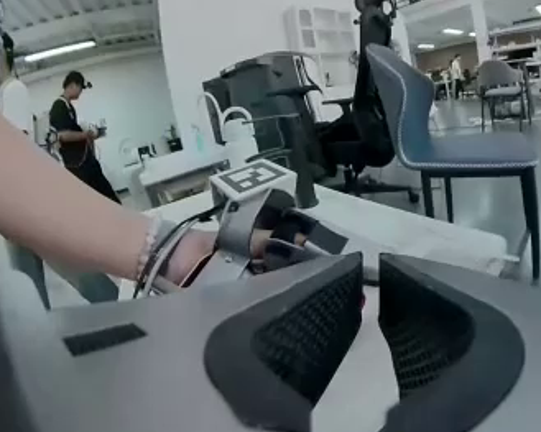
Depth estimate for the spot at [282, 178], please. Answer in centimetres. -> 23.2
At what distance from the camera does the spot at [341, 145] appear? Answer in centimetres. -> 103.2
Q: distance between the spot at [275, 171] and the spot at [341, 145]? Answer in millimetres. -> 876
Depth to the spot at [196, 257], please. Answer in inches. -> 8.6
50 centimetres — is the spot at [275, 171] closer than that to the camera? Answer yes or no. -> yes
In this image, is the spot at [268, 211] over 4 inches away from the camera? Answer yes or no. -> yes
